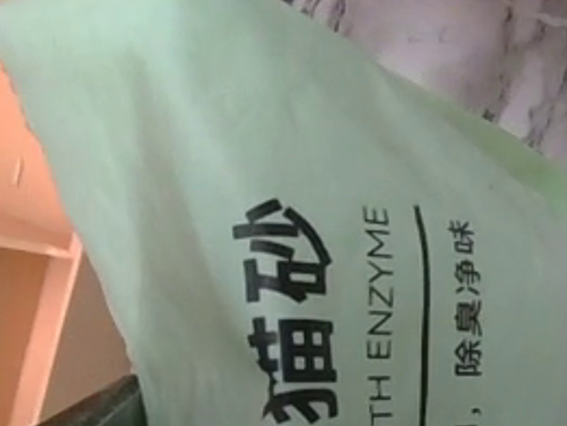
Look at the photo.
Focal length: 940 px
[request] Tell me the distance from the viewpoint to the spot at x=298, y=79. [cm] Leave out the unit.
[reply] 11.2
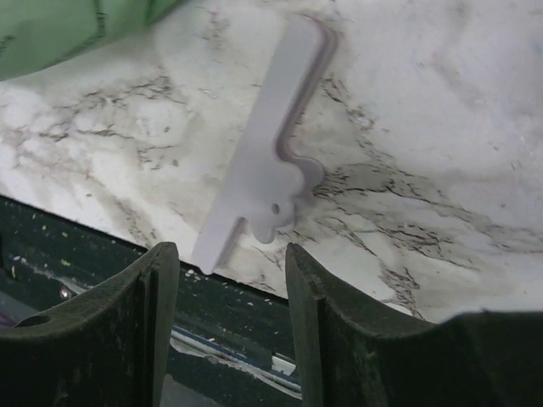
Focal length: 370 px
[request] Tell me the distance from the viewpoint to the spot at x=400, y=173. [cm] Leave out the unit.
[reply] 16.5
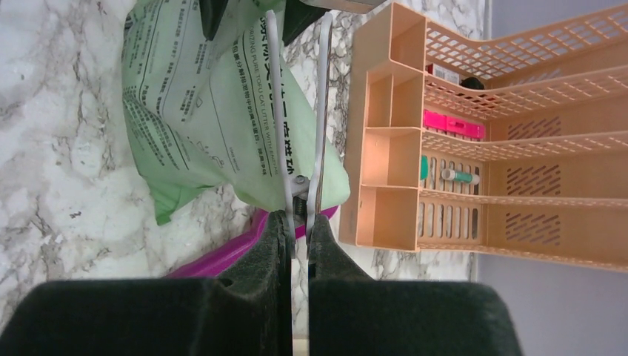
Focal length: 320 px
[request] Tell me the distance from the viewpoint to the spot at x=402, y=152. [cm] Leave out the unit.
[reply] 46.0
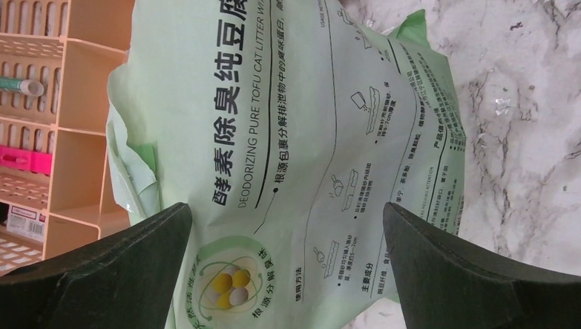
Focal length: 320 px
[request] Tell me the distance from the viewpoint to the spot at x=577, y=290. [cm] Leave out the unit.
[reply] 4.4
